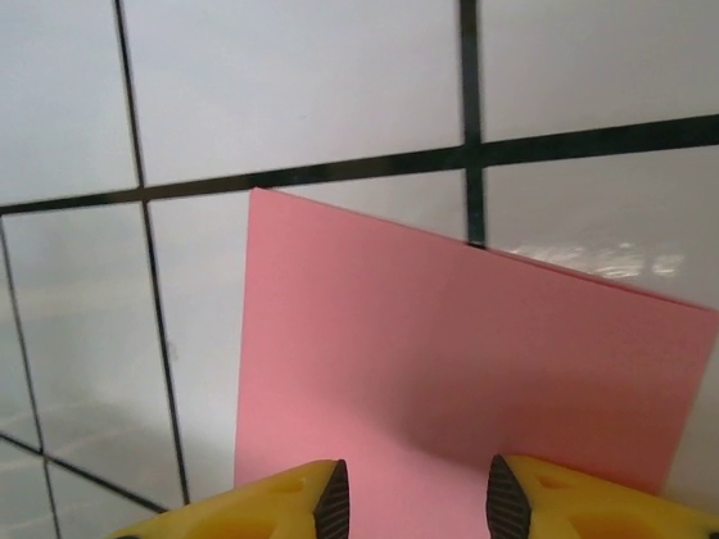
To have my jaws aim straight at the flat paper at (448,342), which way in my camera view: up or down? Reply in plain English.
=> For the jaws to point directly at the flat paper at (448,342), the camera frame direction is up.
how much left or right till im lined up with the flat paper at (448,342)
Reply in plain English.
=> The lateral move that lines the hand up with the flat paper at (448,342) is 0.2 inches to the right.
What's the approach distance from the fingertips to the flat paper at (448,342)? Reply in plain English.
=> The approach-axis offset between the TCP and the flat paper at (448,342) is 0.5 inches.
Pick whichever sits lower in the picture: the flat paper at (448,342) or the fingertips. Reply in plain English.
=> In the picture, the fingertips appear lower than the flat paper at (448,342).
